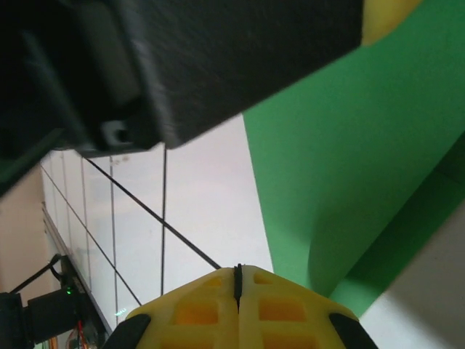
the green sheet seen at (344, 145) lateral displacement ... Right 3.4 cm
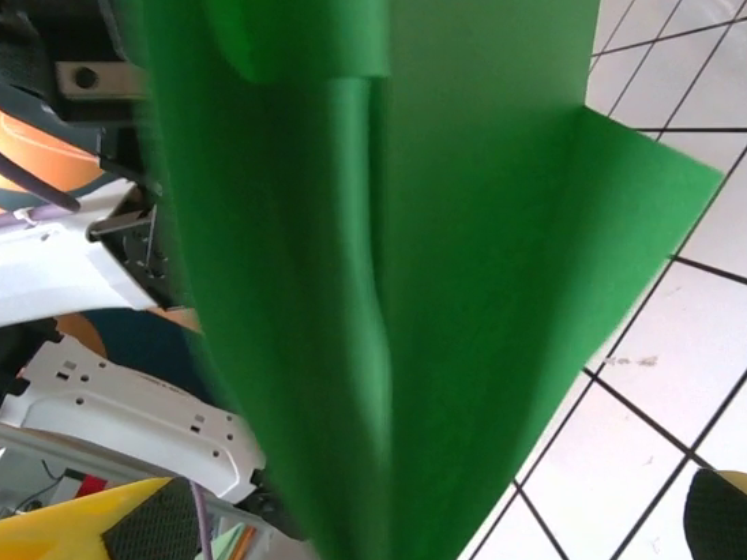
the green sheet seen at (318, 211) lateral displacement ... Left 1.7 cm
